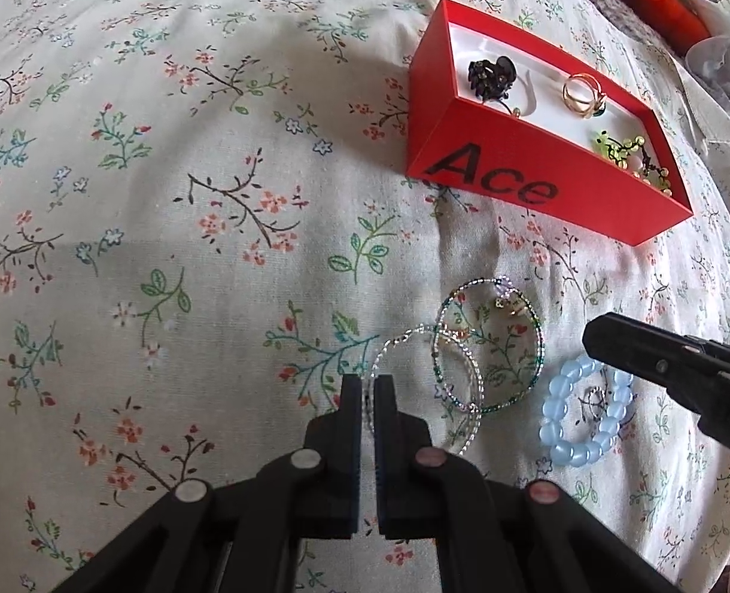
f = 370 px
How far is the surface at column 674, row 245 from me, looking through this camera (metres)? That's 0.227 metres.
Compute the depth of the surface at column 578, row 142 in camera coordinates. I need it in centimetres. It's roughly 17.0 centimetres from the lens.
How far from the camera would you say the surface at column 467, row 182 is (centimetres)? Around 17.3 centimetres.
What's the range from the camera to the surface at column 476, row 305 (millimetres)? Looks like 165 millimetres.
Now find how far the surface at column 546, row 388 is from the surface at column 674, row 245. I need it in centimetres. I get 20.7 centimetres.
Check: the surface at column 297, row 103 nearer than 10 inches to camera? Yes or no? yes
